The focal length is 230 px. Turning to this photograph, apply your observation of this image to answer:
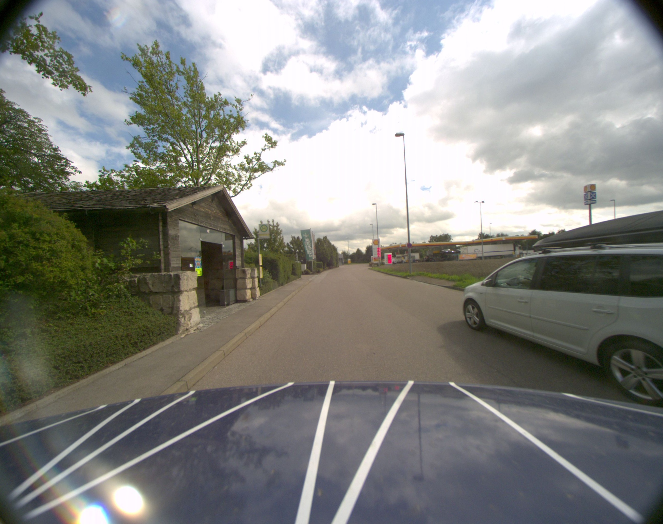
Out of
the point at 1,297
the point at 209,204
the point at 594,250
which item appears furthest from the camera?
the point at 209,204

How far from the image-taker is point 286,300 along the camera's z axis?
994 centimetres

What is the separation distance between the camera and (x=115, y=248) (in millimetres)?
4818

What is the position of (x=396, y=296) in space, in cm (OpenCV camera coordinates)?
(295, 149, 1084)

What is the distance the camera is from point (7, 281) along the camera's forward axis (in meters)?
2.28

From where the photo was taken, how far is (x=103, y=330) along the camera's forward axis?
141 inches

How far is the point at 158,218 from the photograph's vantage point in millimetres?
4381

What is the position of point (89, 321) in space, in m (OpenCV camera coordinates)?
(-3.72, 0.88, 3.56)

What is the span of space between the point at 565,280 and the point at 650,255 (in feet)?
2.50

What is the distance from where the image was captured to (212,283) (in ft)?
30.2

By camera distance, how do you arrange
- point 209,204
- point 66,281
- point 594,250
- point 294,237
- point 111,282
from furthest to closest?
1. point 294,237
2. point 209,204
3. point 111,282
4. point 594,250
5. point 66,281

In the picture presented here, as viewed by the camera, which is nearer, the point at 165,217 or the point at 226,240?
the point at 165,217

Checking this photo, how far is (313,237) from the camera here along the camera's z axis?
37.6 metres

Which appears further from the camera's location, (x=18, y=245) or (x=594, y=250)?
(x=594, y=250)

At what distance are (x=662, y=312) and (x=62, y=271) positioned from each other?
6743 mm

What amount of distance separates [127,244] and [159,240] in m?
0.63

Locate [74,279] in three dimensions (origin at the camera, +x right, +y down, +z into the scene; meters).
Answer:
(-3.19, 0.18, 2.87)

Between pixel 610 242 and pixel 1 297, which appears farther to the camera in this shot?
pixel 610 242

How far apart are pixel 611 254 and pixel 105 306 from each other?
736 centimetres

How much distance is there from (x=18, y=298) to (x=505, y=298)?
6599 millimetres

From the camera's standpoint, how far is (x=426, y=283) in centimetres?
1580

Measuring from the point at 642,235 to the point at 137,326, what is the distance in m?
7.36

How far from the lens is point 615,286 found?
2.60 m
